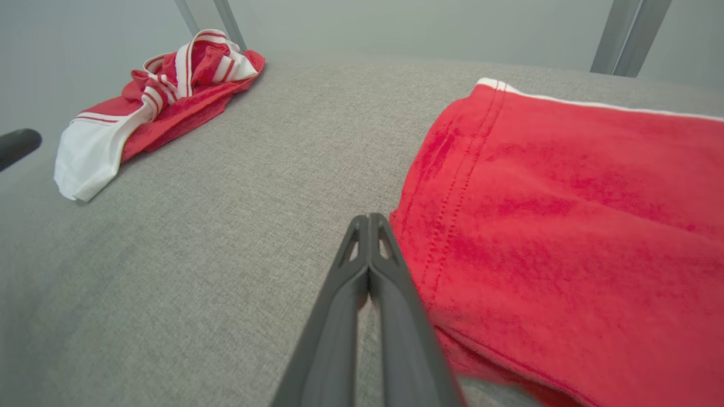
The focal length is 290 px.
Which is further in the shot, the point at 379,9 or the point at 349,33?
the point at 349,33

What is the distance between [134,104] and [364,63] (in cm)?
28.3

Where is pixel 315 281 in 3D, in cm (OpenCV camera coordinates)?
(-2.5, 4.2, 15.4)

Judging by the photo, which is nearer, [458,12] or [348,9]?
[458,12]

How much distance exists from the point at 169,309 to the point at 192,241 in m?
0.05

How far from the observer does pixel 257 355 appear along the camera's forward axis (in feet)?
0.45

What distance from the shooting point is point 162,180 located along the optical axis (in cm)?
24.9

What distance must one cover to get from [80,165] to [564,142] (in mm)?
377

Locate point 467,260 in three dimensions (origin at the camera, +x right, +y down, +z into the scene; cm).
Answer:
(3.8, 2.1, 10.6)

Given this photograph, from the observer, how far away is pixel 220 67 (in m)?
0.32

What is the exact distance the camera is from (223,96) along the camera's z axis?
321 mm

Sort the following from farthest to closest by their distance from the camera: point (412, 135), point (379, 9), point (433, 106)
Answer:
point (379, 9) → point (433, 106) → point (412, 135)

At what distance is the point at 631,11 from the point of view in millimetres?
423

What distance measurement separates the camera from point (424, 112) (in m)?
0.25

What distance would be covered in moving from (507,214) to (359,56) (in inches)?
13.95

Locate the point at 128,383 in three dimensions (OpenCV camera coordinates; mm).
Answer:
(-121, 94, 144)

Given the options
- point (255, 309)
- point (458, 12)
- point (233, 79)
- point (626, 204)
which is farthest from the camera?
point (458, 12)

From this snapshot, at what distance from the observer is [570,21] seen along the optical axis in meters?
0.47

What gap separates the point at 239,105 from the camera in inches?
12.64

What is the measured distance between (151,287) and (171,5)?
3.066 ft

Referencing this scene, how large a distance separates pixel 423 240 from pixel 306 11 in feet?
2.73

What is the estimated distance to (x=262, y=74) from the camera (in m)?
0.39
